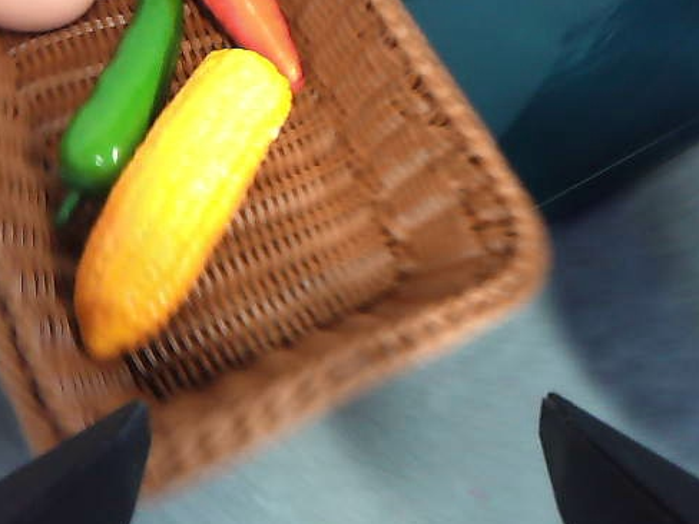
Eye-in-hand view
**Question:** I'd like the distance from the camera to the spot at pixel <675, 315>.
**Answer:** 32.9 cm.

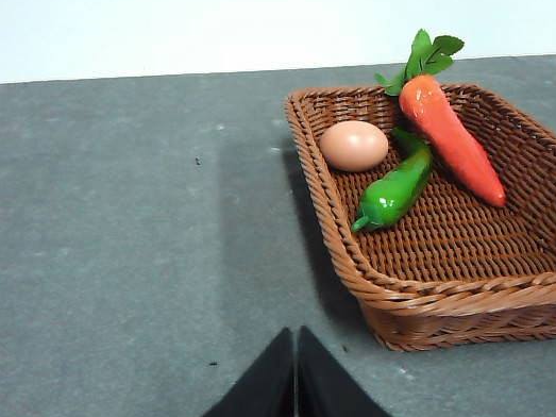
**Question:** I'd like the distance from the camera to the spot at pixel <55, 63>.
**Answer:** 68.2 cm.

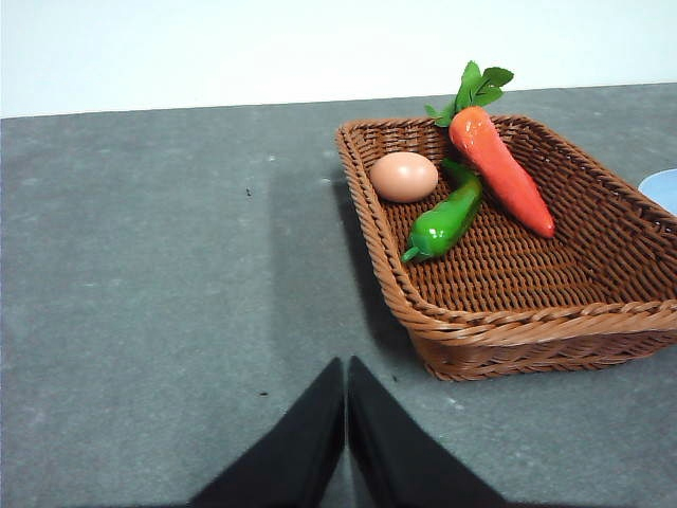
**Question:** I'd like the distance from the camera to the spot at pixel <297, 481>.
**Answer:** 7.1 cm.

